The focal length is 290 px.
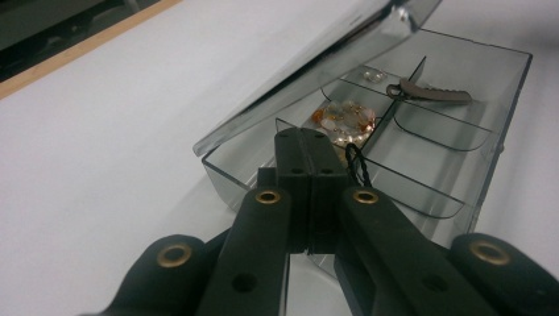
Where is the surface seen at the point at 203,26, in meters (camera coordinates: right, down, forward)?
(-0.089, -0.154, 0.335)

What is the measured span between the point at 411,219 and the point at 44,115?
0.311m

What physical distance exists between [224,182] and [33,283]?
0.125 m

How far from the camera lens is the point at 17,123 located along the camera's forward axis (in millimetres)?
250

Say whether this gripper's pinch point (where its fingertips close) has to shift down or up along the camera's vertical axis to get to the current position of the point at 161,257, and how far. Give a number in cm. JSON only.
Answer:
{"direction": "down", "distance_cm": 1.8}

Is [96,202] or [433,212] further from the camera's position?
[96,202]

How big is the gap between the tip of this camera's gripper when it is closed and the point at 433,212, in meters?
0.097

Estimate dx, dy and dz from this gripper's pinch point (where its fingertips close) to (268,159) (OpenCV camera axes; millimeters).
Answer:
(-18, -1, 87)

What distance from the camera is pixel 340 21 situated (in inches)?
12.47

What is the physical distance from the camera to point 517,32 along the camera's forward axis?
281 millimetres

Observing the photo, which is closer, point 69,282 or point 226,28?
point 69,282

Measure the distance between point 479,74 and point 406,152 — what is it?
8.3 centimetres

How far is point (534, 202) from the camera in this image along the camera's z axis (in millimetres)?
168

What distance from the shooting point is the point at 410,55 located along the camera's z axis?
23.0 centimetres

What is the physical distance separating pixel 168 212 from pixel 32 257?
8.2cm

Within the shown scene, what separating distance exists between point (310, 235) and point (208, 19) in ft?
1.112

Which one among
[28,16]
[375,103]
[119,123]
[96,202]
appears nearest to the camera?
[96,202]

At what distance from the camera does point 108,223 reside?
181mm

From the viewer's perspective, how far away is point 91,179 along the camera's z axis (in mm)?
205

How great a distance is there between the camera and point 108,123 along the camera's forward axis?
0.242 meters

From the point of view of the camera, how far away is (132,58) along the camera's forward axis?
303 mm

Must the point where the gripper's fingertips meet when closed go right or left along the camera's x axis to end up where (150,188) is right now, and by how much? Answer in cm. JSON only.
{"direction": "left", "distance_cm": 9.8}

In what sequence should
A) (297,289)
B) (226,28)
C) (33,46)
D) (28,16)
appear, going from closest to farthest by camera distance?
(297,289) < (226,28) < (28,16) < (33,46)

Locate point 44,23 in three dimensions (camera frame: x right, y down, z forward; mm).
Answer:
(-1126, -647, 1359)

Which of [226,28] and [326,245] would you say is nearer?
[326,245]

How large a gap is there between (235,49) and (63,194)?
20.1 cm

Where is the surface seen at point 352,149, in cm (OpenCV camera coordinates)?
(4.4, -0.5, 17.1)
